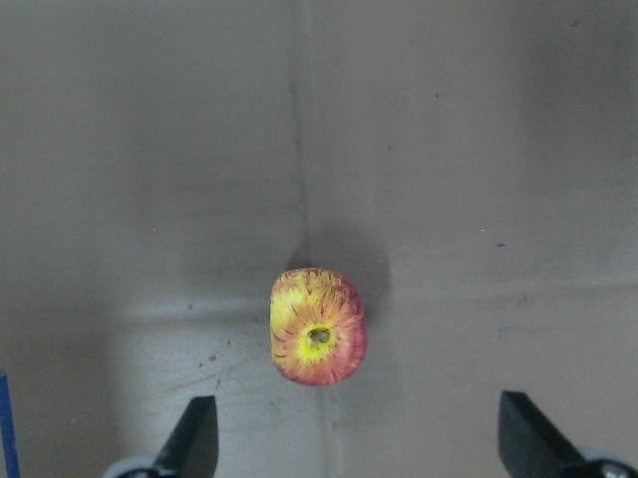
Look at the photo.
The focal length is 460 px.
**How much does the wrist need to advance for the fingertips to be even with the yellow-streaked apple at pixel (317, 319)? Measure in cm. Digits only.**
9.5

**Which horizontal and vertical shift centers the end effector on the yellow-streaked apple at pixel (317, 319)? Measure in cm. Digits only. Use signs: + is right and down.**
(-1.5, -0.5)

